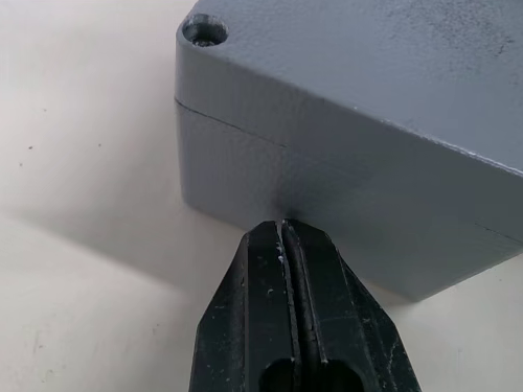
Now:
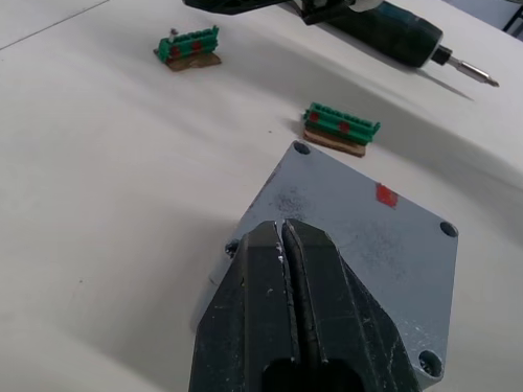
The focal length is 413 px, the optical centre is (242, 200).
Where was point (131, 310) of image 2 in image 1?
[102, 182]
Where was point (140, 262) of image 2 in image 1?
[113, 122]
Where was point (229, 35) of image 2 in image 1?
out of view
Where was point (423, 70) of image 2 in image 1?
out of view
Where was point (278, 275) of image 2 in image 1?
on the gripper
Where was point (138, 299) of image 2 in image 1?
[112, 167]
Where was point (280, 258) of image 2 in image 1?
on the gripper
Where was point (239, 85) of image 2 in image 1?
out of view
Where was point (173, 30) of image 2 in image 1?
out of view
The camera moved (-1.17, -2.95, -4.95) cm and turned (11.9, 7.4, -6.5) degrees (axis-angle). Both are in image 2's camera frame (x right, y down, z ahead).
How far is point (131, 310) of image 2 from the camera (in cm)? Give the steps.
Same point in image 1: (102, 182)
Lens distortion: small
With the camera's turn undone = (102, 182) rotated by (-11.9, -7.4, 6.5) degrees = (36, 250)
Shift in x = 36 - 131 = -95 px
Pixels from centre = 36 - 242 = -206 px
Depth = (focal length * move right - pixels from centre * move ahead) / shift = (413 * (-1.17) - (-206) * (-4.95)) / (-95) = (-483.21 - 1019.7) / (-95) = -1502.91 / (-95) = 15.8 cm
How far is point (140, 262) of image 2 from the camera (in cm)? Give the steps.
Same point in image 1: (113, 122)
Lens distortion: small
With the camera's turn undone = (113, 122) rotated by (-11.9, -7.4, 6.5) degrees = (60, 189)
Shift in x = 60 - 140 = -80 px
Pixels from centre = 60 - 242 = -182 px
Depth = (focal length * move right - pixels from centre * move ahead) / shift = (413 * (-1.17) - (-182) * (-4.95)) / (-80) = (-483.21 - 900.9) / (-80) = -1384.11 / (-80) = 17.3 cm
